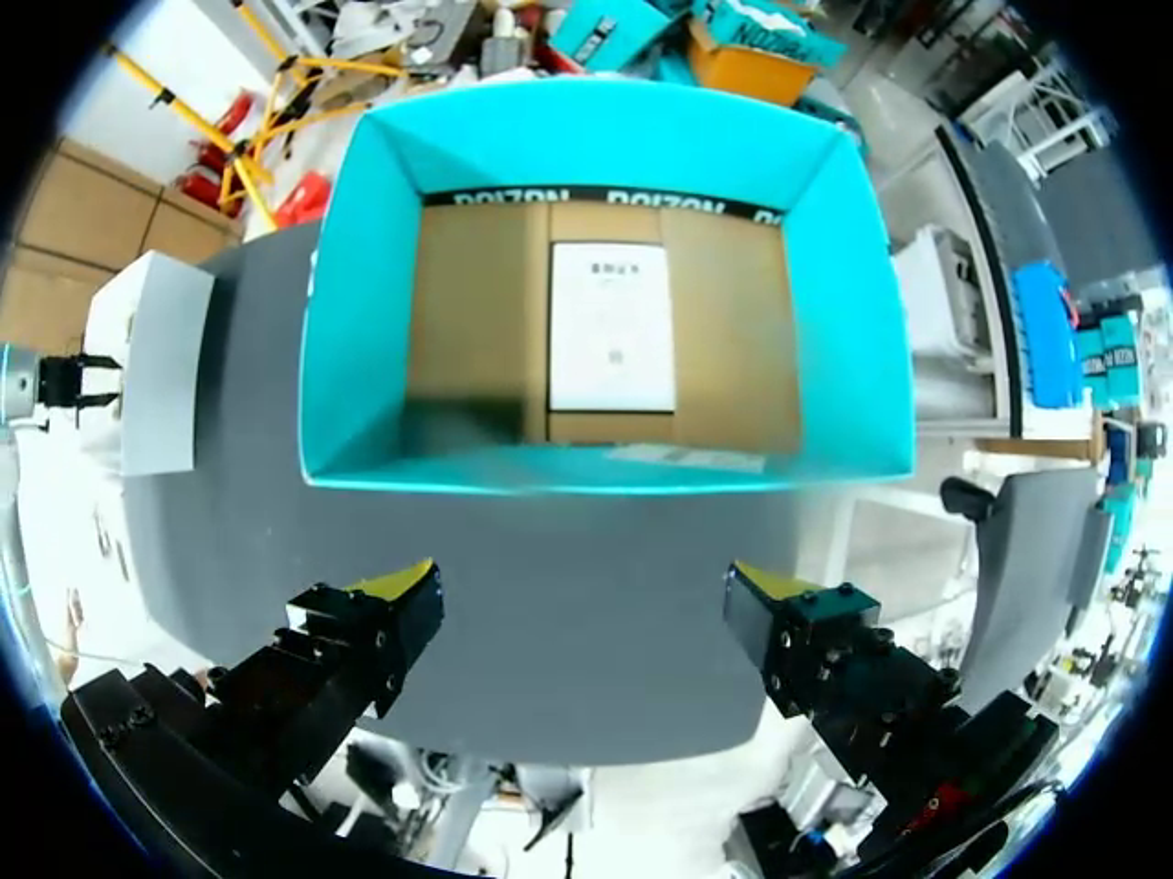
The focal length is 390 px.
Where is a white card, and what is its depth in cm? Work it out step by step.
Position in the image: (609, 328)
Opposite edges: (550, 326), (671, 328)
Span in pixels = sqrt((671 - 550)^2 + (328 - 326)^2) = 121 px
Real span ≈ 11.1 cm
Distance = focal length * real span / span in pixels = 390 * 11.1 / 121 = 35.8 cm
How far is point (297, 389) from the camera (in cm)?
34.5
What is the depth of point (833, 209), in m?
0.25
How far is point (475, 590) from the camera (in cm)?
34.8
